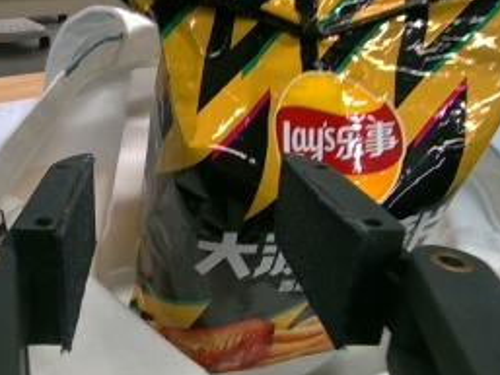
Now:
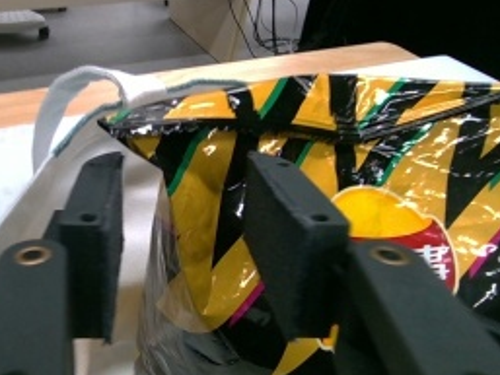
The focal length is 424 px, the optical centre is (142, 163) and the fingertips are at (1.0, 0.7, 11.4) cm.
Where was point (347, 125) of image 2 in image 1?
[310, 24]
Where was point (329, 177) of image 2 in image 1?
[293, 66]
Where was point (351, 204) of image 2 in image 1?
[314, 85]
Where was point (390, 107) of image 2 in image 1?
[345, 10]
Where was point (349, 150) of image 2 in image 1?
[312, 44]
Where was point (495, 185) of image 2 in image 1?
[434, 73]
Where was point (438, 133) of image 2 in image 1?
[386, 30]
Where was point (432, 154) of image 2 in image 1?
[382, 48]
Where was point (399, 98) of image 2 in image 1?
[352, 3]
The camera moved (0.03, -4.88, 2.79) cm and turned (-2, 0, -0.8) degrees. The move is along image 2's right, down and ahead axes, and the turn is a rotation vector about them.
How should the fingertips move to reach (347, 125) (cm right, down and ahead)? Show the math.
In image 1: (310, 24)
Lens distortion: small
Corrected for the turn = (310, 24) rotated by (2, 0, 0.8) degrees = (314, 10)
Shift in y = 10 - 125 = -115 px
Pixels from centre = 10 - 163 = -153 px
Depth = (focal length * move down - pixels from centre * move ahead) / shift = (424 * (-4.88) - (-153) * 2.79) / (-115) = (-2069.12 - (-426.87)) / (-115) = -1642.25 / (-115) = 14.3 cm
Right of the camera = (x - centre x) * depth / focal length = (347 - 142) * 14.3 / 424 = 6.9 cm
Down from the camera = (y - centre y) * depth / focal length = (125 - 163) * 14.3 / 424 = -1.3 cm
From the fingertips = (right, down, depth) - fingertips = (6.9, -1.3, 14.3) - (1.0, 0.7, 11.4) = (5.9, -2.0, 2.9) cm
Between the fingers? no
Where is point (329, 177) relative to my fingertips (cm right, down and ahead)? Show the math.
In image 1: (293, 66)
Lens distortion: small
Corrected for the turn = (293, 66) rotated by (2, 0, 0.8) degrees = (296, 52)
Shift in y = 52 - 177 = -125 px
Pixels from centre = 52 - 163 = -111 px
Depth = (focal length * move down - pixels from centre * move ahead) / shift = (424 * (-4.88) - (-111) * 2.79) / (-125) = (-2069.12 - (-309.69)) / (-125) = -1759.43 / (-125) = 14.1 cm
Right of the camera = (x - centre x) * depth / focal length = (329 - 142) * 14.1 / 424 = 6.2 cm
Down from the camera = (y - centre y) * depth / focal length = (177 - 163) * 14.1 / 424 = 0.5 cm
From the fingertips = (right, down, depth) - fingertips = (6.2, 0.5, 14.1) - (1.0, 0.7, 11.4) = (5.2, -0.2, 2.7) cm
Between the fingers? no
